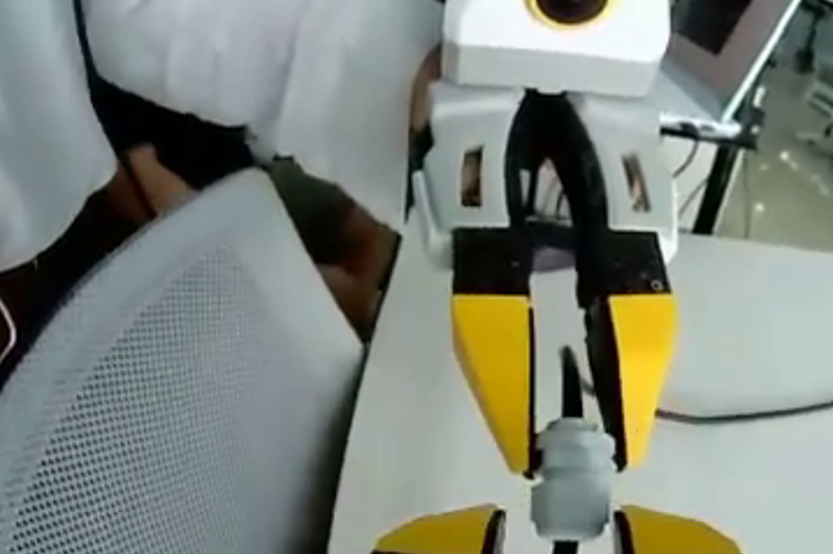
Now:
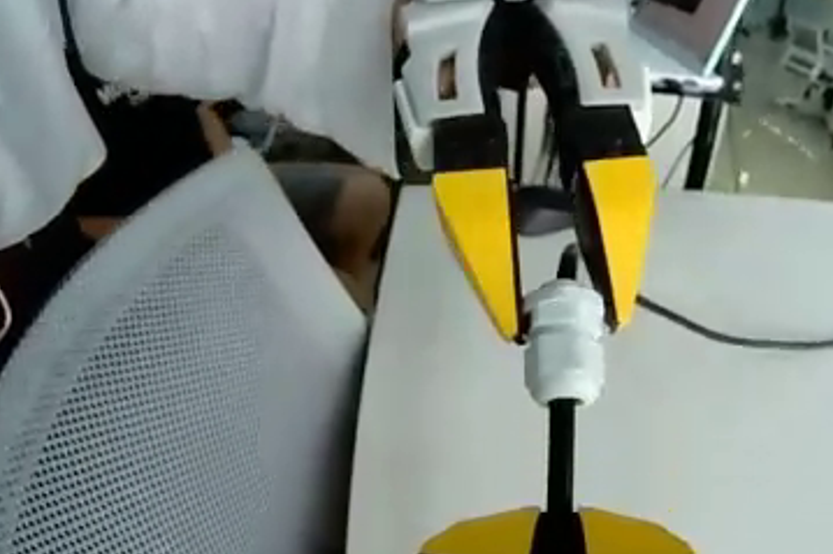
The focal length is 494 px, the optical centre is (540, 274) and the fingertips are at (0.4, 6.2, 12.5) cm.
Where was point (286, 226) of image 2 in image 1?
[289, 252]
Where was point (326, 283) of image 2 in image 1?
[325, 309]
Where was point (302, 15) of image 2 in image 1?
[321, 52]
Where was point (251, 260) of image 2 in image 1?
[252, 284]
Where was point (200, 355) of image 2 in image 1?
[196, 376]
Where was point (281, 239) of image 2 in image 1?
[283, 266]
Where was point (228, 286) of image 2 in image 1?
[228, 308]
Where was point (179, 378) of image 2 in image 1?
[175, 397]
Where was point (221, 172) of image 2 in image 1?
[227, 197]
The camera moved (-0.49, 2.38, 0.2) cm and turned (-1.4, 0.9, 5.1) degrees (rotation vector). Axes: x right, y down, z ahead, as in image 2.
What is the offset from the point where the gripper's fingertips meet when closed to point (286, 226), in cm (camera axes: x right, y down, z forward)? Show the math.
Same point in image 1: (289, 252)
Lens distortion: too large to triangulate
Estimated depth ≈ 29.2 cm
Right of the camera ≈ -16.6 cm
Down from the camera ≈ -3.2 cm
Offset = (right, down, depth) - fingertips = (-16.6, -3.2, 29.2) - (0.4, 6.2, 12.5) = (-17.0, -9.4, 16.7) cm
Between the fingers? no
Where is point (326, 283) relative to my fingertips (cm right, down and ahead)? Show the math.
Same point in image 1: (325, 309)
Lens distortion: too large to triangulate
Estimated depth ≈ 32.5 cm
Right of the camera ≈ -15.1 cm
Down from the camera ≈ 0.7 cm
Offset = (right, down, depth) - fingertips = (-15.1, 0.7, 32.5) - (0.4, 6.2, 12.5) = (-15.5, -5.5, 20.0) cm
Between the fingers? no
